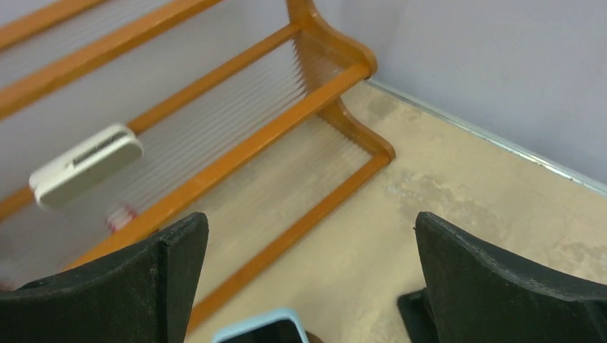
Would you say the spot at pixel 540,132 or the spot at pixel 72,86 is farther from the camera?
The spot at pixel 540,132
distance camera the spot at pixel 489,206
45.8 centimetres
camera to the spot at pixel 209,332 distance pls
41.4 centimetres
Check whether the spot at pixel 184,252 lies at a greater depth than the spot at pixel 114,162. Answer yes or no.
No
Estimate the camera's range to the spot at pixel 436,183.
49.0 centimetres
